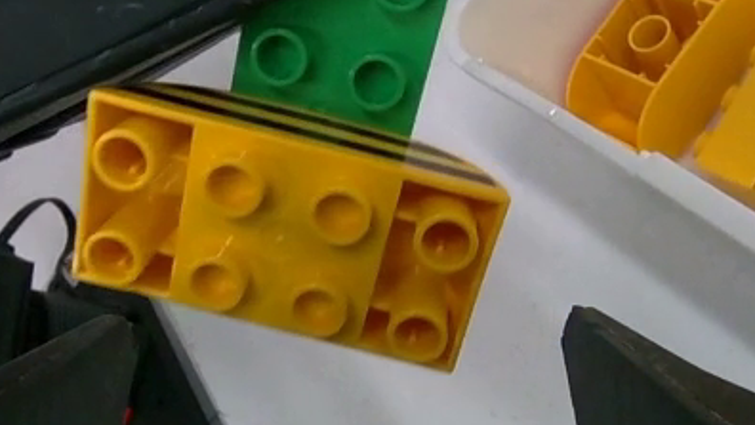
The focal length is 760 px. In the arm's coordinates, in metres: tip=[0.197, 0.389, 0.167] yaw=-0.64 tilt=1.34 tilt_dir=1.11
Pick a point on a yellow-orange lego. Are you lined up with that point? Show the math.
Yellow-orange lego: pixel (265, 212)
Spot straight below the gripper: (619, 420)
Offset right in the picture ~ 0.021 m (measured parallel to the ground, though from here the point appears left of the landing spot)
Offset up in the picture ~ 0.004 m
Picture right, in the arm's axes = (cos(yaw), sin(yaw)) = (cos(-0.64), sin(-0.64)) = (0.802, -0.597)
Picture up, in the arm's axes = (-sin(yaw), cos(yaw)) = (0.597, 0.802)
Move = offset right * picture right + offset up * picture up = 0.021 * (0.802, -0.597) + 0.004 * (0.597, 0.802) = (0.019, -0.009) m
Target = tip + move = (0.197, 0.389) + (0.019, -0.009) = (0.216, 0.380) m
Length of the move = sqrt(0.019**2 + (-0.009)**2) = 0.021 m
Lined up (within 0.02 m)? 0.021 >= 0.02, so no
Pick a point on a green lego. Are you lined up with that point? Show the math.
Green lego: pixel (342, 50)
Spot straight below the gripper: (619, 420)
Offset right in the picture ~ 0.029 m (measured parallel to the ground, though from here the point appears left of the landing spot)
Offset up in the picture ~ 0.033 m
Picture right, in the arm's axes = (cos(yaw), sin(yaw)) = (cos(-0.64), sin(-0.64)) = (0.802, -0.597)
Picture up, in the arm's axes = (-sin(yaw), cos(yaw)) = (0.597, 0.802)
Move = offset right * picture right + offset up * picture up = 0.029 * (0.802, -0.597) + 0.033 * (0.597, 0.802) = (0.043, 0.009) m
Target = tip + move = (0.197, 0.389) + (0.043, 0.009) = (0.240, 0.398) m
Length of the move = sqrt(0.043**2 + 0.009**2) = 0.044 m
Lined up (within 0.02 m)? 0.044 >= 0.02, so no
